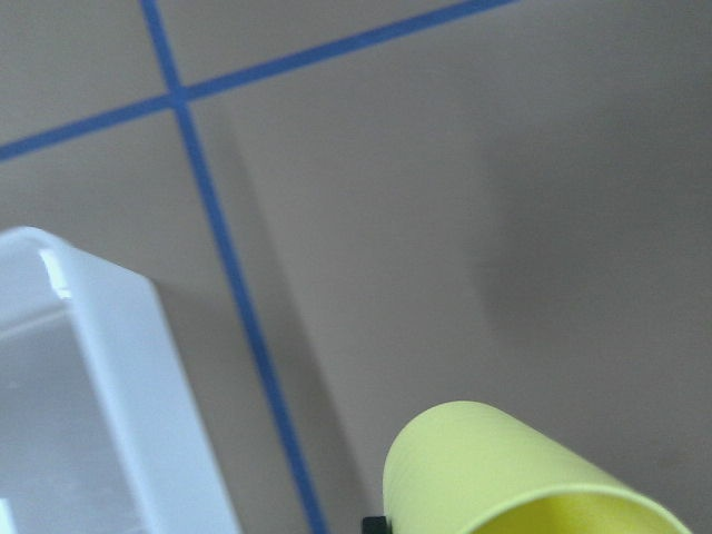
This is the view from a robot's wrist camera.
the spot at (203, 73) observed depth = 327 millimeters
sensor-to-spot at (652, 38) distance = 317 millimeters
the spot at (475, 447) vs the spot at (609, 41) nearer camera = The spot at (475, 447)
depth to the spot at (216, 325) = 313 millimeters
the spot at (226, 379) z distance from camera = 310 millimeters
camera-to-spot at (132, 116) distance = 327 millimeters
